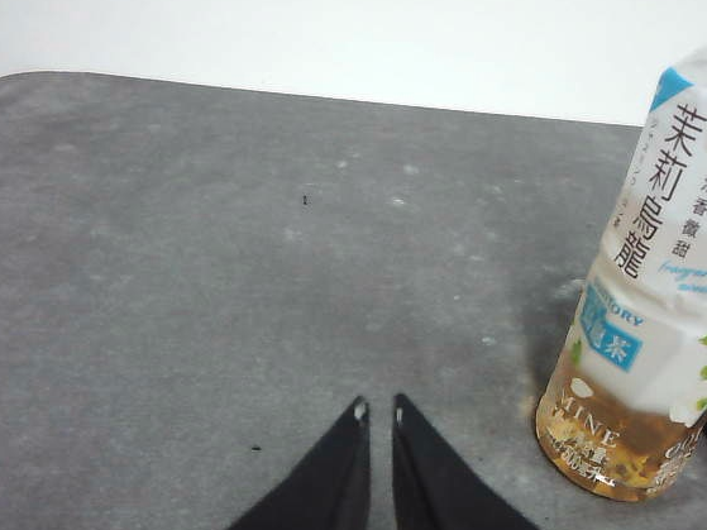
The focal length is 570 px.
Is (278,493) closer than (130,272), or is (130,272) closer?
(278,493)

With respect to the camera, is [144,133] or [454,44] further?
[454,44]

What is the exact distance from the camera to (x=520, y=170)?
560mm

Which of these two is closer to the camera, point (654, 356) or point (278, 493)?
point (278, 493)

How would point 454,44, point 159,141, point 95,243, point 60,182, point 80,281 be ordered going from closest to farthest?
point 80,281
point 95,243
point 60,182
point 159,141
point 454,44

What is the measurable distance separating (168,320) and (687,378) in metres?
0.26

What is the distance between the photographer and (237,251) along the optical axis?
39.3 cm

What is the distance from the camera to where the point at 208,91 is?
67.8 centimetres

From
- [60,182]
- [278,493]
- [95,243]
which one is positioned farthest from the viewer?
[60,182]

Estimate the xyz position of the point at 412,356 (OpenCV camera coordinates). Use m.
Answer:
(0.033, 0.051, 0.317)

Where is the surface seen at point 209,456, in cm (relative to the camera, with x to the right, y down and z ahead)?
(-6.3, 8.3, 25.3)

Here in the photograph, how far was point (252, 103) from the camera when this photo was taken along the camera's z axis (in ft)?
2.15

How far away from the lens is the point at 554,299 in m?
0.38

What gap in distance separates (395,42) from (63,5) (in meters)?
0.36

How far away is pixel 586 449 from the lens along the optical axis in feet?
0.79

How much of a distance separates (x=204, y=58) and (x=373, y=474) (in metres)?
0.57

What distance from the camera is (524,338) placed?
1.107 ft

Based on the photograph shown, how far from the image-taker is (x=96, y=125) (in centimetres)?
55.6

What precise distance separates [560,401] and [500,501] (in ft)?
0.62

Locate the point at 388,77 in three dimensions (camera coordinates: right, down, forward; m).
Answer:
(0.042, -0.223, 0.688)

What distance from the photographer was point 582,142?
0.65 meters

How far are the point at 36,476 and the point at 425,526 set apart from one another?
0.22 m

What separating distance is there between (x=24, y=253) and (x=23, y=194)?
0.279 ft
